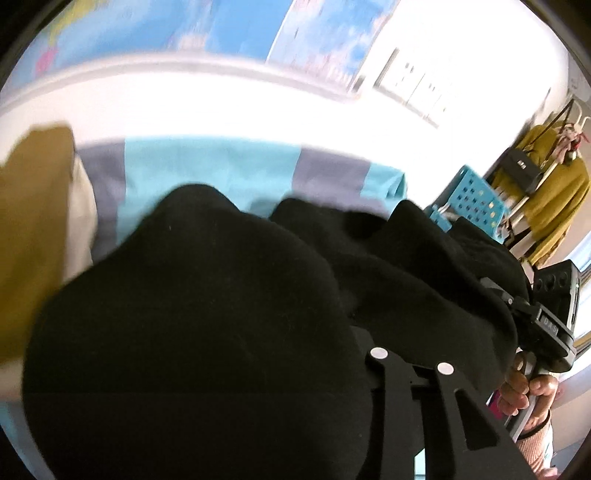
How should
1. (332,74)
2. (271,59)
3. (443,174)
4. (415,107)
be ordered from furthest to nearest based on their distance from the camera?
1. (443,174)
2. (415,107)
3. (332,74)
4. (271,59)

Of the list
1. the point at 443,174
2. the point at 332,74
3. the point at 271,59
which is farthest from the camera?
the point at 443,174

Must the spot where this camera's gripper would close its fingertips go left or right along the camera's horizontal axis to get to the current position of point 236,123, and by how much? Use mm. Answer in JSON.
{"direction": "left", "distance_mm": 78}

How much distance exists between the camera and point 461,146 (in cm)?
50.4

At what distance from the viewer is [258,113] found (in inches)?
10.31

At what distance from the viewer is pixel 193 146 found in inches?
9.70

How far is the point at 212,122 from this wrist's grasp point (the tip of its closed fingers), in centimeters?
25.7

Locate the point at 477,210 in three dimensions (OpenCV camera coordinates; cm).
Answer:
(63.1, -15.3, 60.3)

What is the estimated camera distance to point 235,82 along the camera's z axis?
0.693 ft

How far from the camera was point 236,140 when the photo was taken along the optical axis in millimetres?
273

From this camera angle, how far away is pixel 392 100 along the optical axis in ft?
1.025

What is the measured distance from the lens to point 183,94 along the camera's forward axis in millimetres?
194

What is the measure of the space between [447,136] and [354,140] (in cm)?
32.4

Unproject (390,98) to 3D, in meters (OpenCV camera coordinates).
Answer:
(0.165, -0.273, 0.306)

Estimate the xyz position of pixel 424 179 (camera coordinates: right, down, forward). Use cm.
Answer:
(38.5, -22.5, 58.0)

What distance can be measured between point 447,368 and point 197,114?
12.69 inches

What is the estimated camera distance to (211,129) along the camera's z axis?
25.2cm

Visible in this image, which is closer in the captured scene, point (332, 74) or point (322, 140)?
point (332, 74)

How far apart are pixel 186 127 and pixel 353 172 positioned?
0.997ft

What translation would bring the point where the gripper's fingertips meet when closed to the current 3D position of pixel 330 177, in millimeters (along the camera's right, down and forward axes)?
(61, -172, 261)

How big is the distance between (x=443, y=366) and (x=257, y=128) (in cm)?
32.5

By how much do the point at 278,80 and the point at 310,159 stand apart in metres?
0.145

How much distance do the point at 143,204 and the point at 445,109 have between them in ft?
1.949

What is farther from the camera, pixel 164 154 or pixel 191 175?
pixel 191 175

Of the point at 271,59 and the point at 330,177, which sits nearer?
the point at 271,59

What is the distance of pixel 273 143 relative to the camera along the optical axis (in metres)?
0.301
